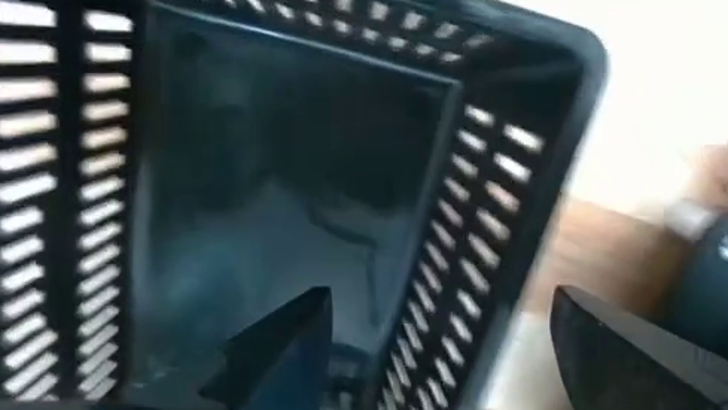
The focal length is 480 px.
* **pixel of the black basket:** column 289, row 178
